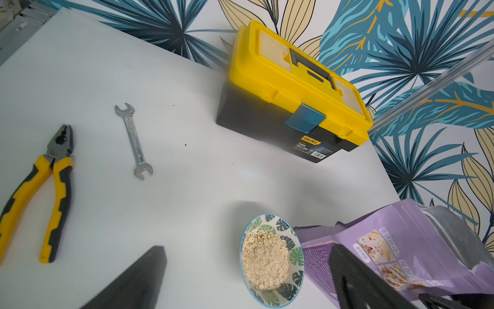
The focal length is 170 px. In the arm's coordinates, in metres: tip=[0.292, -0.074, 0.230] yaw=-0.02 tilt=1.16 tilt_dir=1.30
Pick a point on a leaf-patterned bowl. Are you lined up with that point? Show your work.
Leaf-patterned bowl: pixel (275, 298)
Where the gripper would land if lowered straight down: (174, 273)
Gap right in the picture ≈ 0.146 m
Gap up in the picture ≈ -0.030 m
Picture right, in the arm's axes = (cos(yaw), sin(yaw)) = (cos(-0.02), sin(-0.02)) = (1.000, -0.020)
Picture up, in the arm's axes = (-sin(yaw), cos(yaw)) = (0.020, 1.000)
Move = gap right · picture right + gap up · picture up = 0.146 · (1.000, -0.020) + (-0.030) · (0.020, 1.000) = (0.145, -0.033) m
New position = tip + move = (0.292, -0.074) + (0.145, -0.033) = (0.437, -0.107) m
Length of the move = √(0.145² + (-0.033)²) = 0.149 m
Lined up (within 0.02 m)? 0.149 ≥ 0.02, so no
